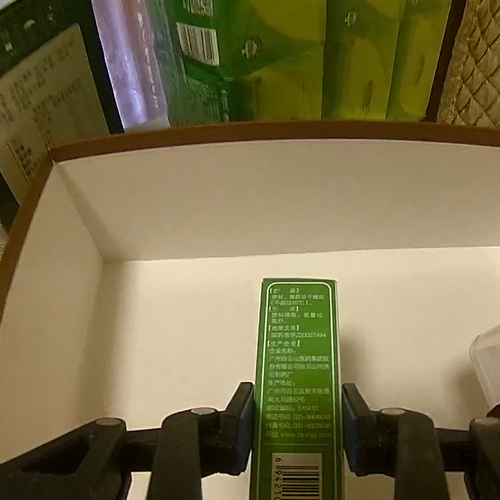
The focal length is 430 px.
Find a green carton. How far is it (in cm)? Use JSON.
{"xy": [300, 379], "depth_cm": 14.3}
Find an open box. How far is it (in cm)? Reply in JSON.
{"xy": [310, 144], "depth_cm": 22.9}
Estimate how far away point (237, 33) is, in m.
0.20
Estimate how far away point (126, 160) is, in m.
0.22
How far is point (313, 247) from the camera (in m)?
0.31
